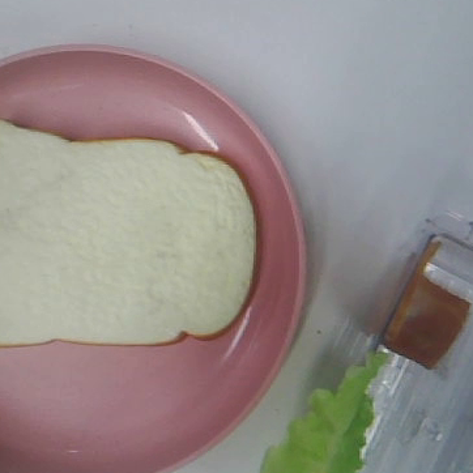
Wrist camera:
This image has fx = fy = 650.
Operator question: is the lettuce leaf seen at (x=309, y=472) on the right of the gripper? yes
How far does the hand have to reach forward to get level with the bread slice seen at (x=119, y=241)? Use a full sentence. Along where the gripper points, the separation between its tips and the bread slice seen at (x=119, y=241) is 8 inches.
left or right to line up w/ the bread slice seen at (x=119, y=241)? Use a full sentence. To bring the tool in line with the bread slice seen at (x=119, y=241), nudge it left.
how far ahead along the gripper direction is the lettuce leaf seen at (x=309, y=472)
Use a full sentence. The forward offset of the lettuce leaf seen at (x=309, y=472) from the gripper's fingertips along the tool axis is 5 inches.
